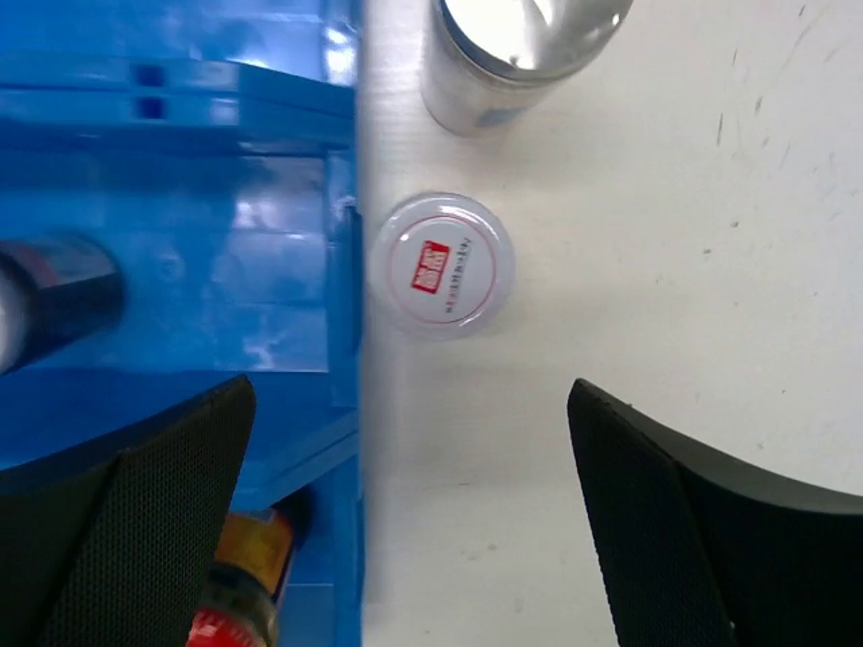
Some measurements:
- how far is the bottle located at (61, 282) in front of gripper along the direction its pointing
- Ignoring sideways offset, the bottle located at (61, 282) is ahead of the fingertips along the tool axis by 9.2 centimetres.
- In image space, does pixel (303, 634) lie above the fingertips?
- No.
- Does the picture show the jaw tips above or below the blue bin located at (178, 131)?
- In the picture, the jaw tips are below the blue bin located at (178, 131).
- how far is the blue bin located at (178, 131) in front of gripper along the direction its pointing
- Ignoring sideways offset, the blue bin is ahead of the fingertips along the tool axis by 10.0 centimetres.
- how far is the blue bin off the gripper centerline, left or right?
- The arm's lateral step to align the jaws with the blue bin is 8.9 centimetres to the left.
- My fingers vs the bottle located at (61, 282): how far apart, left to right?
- Centering the tool tip on the bottle located at (61, 282) calls for a sideways translation of 17.0 centimetres to the left.
